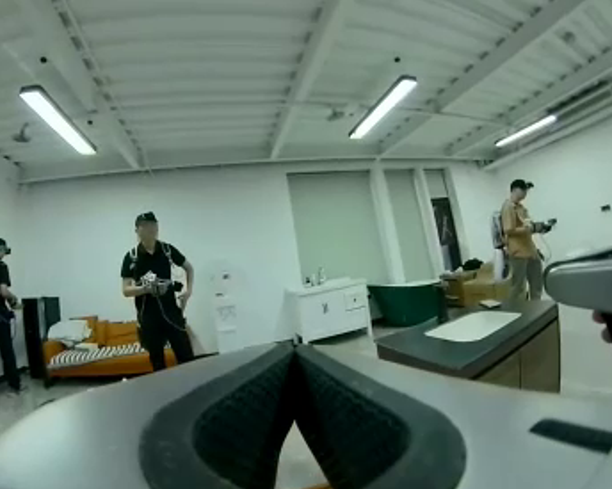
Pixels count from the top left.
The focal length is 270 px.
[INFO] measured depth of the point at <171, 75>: 1.87 m
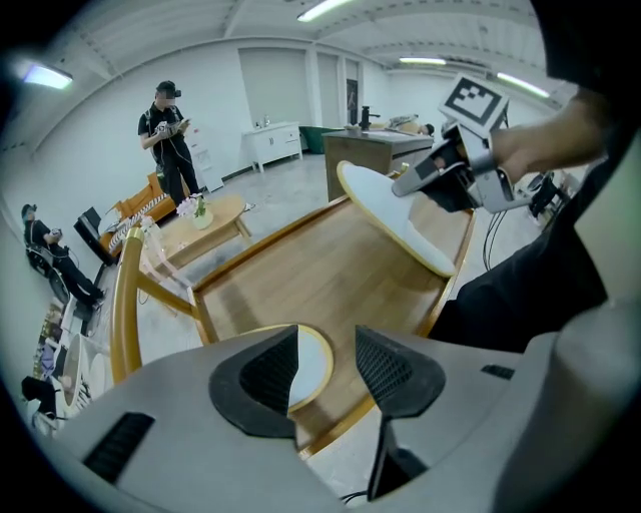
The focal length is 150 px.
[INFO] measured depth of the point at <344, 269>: 0.25 m
